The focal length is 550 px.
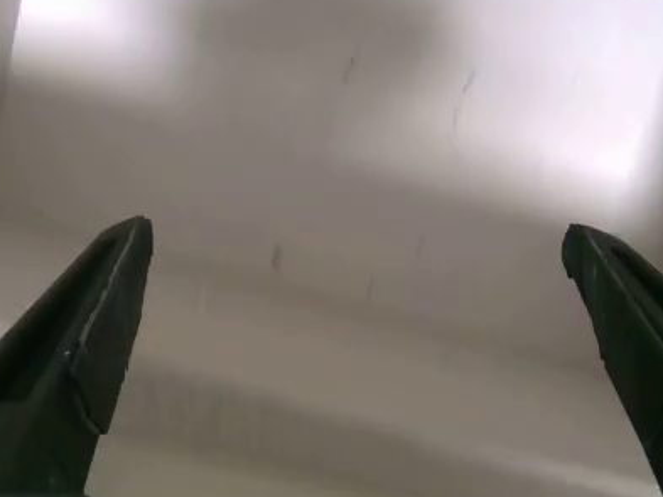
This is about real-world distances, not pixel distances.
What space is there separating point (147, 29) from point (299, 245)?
114 mm

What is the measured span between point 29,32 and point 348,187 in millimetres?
151

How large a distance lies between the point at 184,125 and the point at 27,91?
0.070 meters

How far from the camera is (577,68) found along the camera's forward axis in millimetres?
239

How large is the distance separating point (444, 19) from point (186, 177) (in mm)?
131

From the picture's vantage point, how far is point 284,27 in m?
0.230

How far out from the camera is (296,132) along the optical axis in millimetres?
242

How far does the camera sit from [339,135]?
24.2cm

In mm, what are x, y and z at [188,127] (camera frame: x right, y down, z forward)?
(-63, -53, 241)

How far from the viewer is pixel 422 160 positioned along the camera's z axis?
245 mm

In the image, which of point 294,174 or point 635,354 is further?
point 294,174

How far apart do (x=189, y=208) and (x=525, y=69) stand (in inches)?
6.32

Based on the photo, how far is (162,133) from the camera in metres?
0.242

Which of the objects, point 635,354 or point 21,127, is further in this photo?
point 21,127

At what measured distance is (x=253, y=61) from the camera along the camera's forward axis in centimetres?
23.4

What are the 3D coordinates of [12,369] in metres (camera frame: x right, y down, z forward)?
(-0.046, 0.017, 0.078)

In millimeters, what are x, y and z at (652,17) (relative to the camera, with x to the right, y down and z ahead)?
(135, -98, 234)

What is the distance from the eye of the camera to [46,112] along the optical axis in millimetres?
240

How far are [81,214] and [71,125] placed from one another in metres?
0.041

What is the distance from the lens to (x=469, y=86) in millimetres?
239
